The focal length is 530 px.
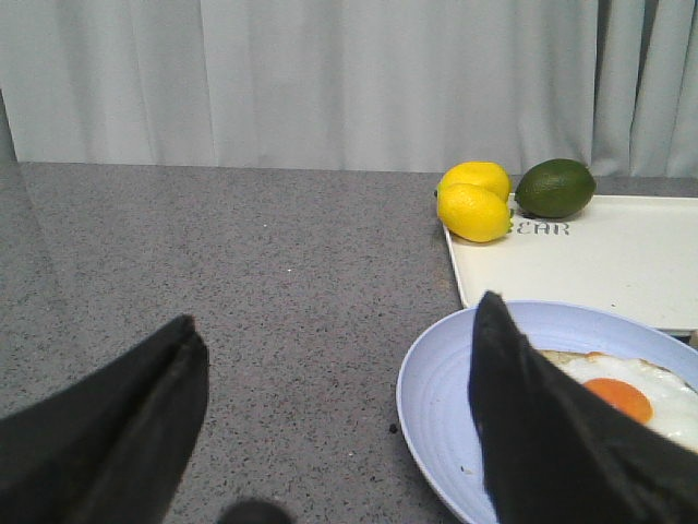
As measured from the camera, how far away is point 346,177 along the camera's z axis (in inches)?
29.38

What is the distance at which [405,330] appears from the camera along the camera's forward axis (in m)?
0.44

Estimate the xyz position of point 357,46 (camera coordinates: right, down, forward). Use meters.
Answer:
(0.009, -0.247, 0.693)

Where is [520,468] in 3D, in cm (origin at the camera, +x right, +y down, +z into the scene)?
(2.9, 3.9, 9.1)

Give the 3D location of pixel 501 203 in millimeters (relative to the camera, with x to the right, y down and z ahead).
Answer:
(157, -35, 556)

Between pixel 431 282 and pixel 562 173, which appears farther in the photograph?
pixel 562 173

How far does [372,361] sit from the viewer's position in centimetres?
40.8

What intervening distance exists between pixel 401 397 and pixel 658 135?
23.41 inches

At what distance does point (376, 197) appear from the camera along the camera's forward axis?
68.6cm

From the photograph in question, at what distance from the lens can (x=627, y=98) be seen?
0.70 metres

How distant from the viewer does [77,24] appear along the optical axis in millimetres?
685

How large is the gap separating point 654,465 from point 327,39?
2.254 ft

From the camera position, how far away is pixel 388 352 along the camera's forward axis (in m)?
0.42

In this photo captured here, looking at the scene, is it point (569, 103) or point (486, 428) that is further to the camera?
point (569, 103)

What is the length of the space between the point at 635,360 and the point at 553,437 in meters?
0.33

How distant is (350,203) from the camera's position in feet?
2.19

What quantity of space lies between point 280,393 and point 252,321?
0.09m

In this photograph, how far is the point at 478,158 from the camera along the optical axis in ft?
2.50

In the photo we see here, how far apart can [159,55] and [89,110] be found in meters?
0.13

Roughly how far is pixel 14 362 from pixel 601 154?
0.72 meters

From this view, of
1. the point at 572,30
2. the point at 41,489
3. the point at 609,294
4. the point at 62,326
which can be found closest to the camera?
the point at 41,489

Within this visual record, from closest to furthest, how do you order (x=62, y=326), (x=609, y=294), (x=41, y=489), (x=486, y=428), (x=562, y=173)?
(x=41, y=489)
(x=486, y=428)
(x=62, y=326)
(x=609, y=294)
(x=562, y=173)

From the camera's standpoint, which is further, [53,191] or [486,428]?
[53,191]
